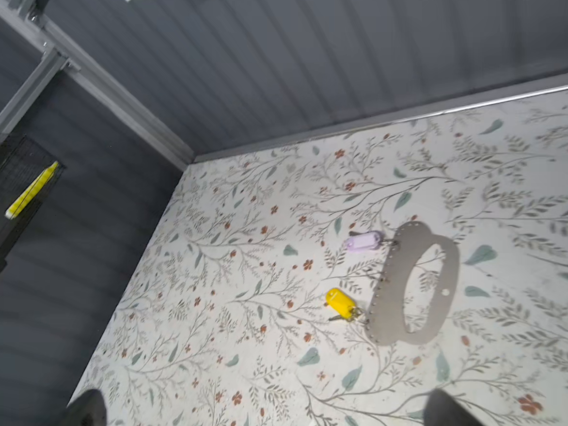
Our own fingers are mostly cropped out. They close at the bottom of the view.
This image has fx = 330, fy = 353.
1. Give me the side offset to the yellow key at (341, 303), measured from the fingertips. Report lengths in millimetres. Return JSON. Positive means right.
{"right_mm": 91}
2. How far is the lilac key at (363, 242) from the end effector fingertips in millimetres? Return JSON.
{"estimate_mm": 374}
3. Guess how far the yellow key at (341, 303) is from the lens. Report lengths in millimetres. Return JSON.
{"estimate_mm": 415}
